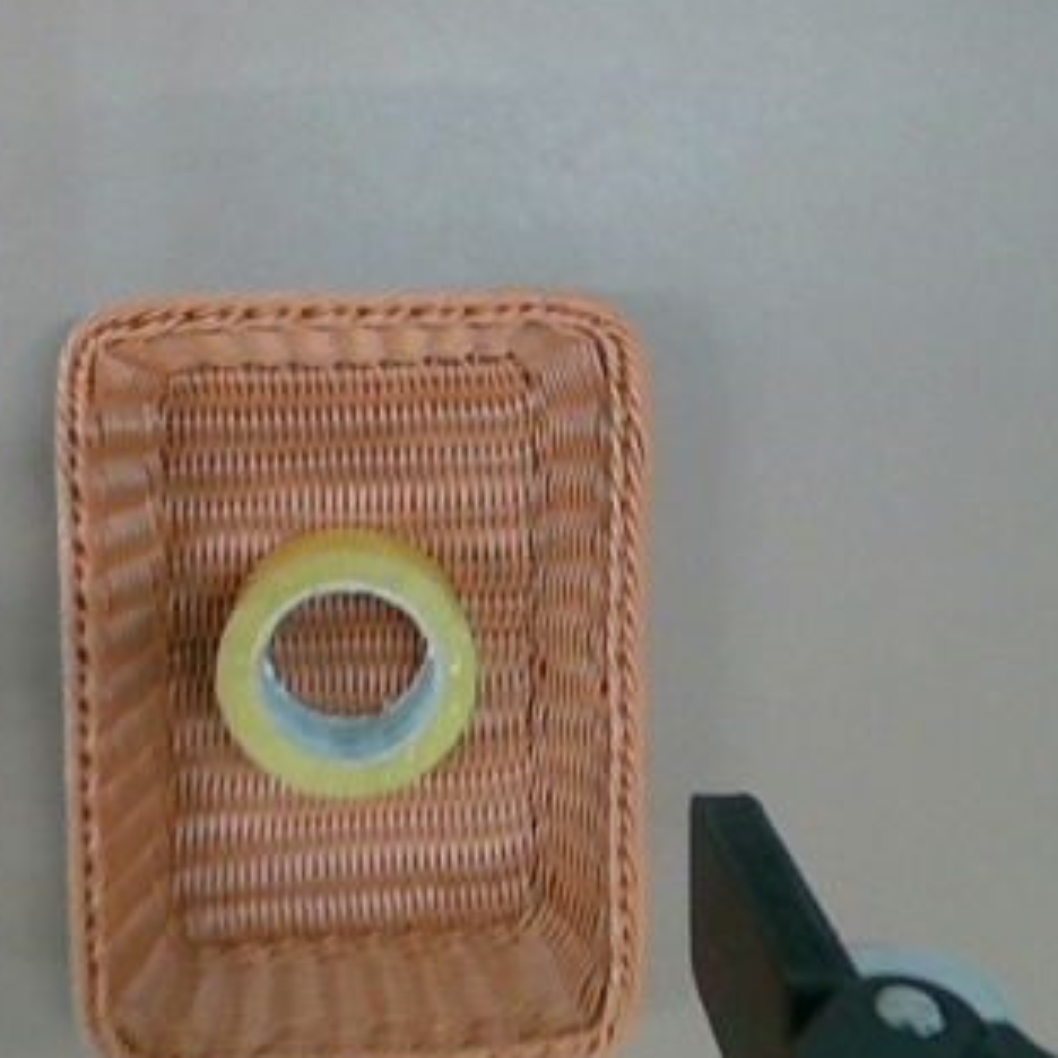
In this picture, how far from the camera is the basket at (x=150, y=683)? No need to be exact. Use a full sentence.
The camera's distance to the basket at (x=150, y=683) comes out to 597 mm.
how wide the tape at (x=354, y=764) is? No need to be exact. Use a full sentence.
For the tape at (x=354, y=764), the width is 111 mm.
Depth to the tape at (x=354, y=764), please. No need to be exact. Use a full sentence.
The tape at (x=354, y=764) appears at a camera distance of 575 mm.
